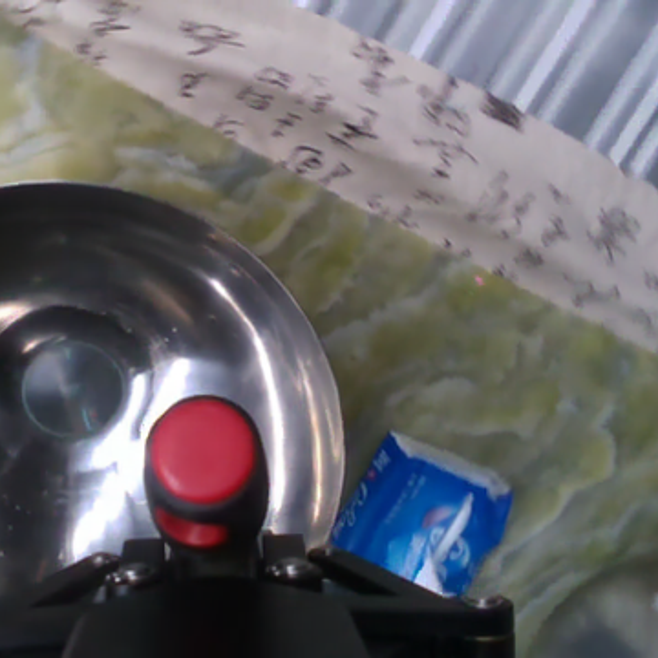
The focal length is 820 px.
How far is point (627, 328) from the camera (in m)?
0.581
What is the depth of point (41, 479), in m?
0.473
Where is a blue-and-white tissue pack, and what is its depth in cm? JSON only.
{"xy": [424, 514], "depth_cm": 54.7}
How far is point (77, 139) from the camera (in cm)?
49.1
